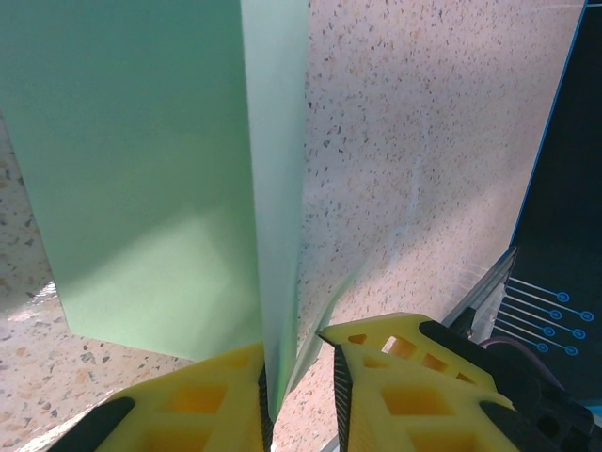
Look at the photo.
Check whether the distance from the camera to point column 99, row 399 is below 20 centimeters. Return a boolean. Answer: true
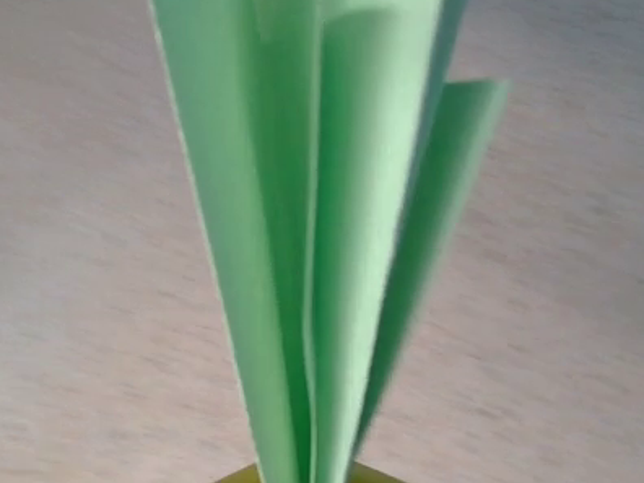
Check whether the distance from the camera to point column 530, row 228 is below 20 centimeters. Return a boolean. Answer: false
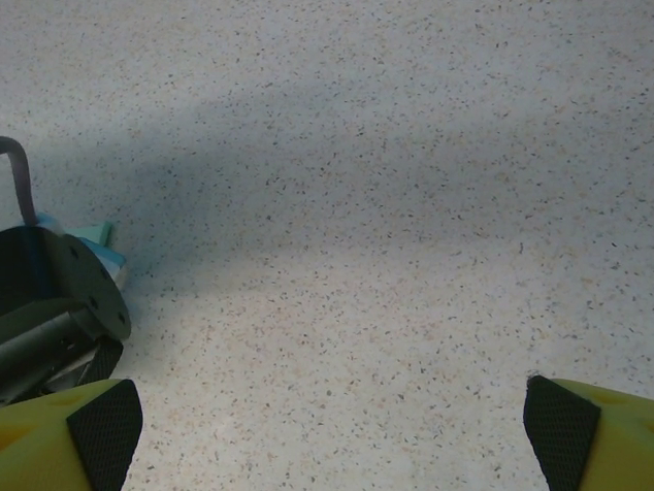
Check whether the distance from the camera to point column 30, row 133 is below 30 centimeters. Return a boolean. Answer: false
